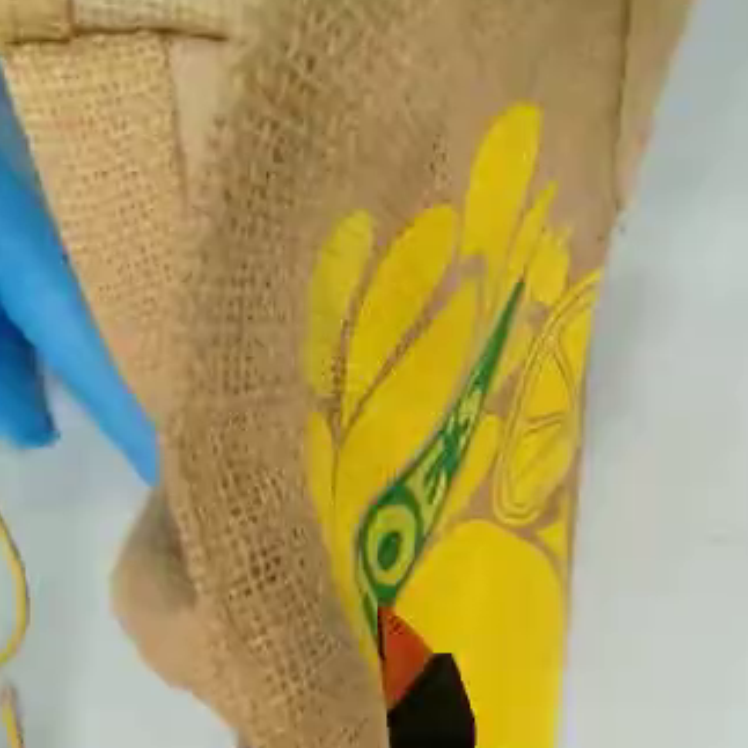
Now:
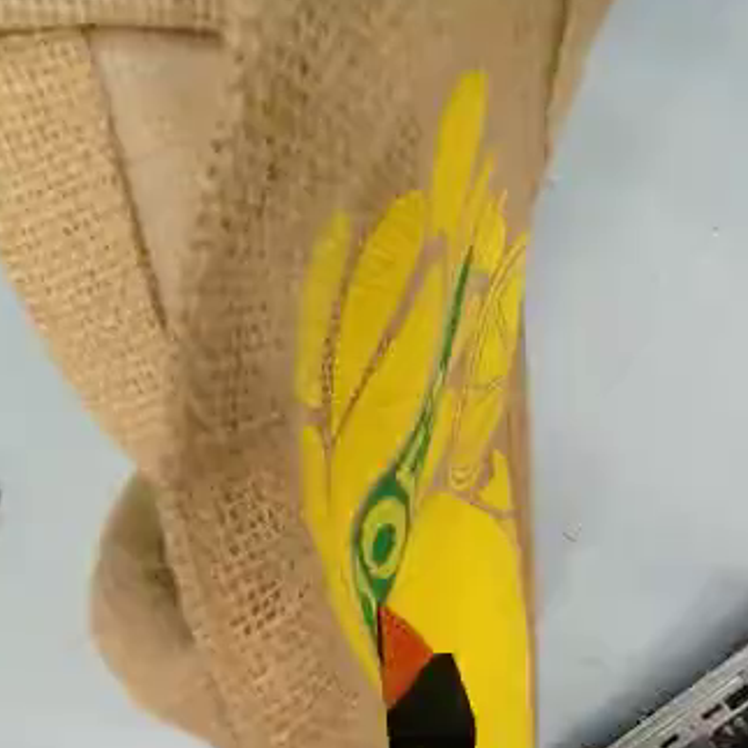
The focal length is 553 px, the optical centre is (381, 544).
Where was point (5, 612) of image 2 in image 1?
out of view
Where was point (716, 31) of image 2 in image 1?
out of view
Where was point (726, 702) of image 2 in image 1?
out of view
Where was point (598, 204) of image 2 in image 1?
out of view
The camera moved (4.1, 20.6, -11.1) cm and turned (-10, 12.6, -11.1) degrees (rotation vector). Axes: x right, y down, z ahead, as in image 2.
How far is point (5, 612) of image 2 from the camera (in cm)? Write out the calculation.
Same point in image 1: out of view, so can't triangulate
Depth by eye ≈ 64.3 cm
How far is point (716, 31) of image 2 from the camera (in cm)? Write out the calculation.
Same point in image 1: out of view, so can't triangulate
Depth by eye ≈ 43.6 cm
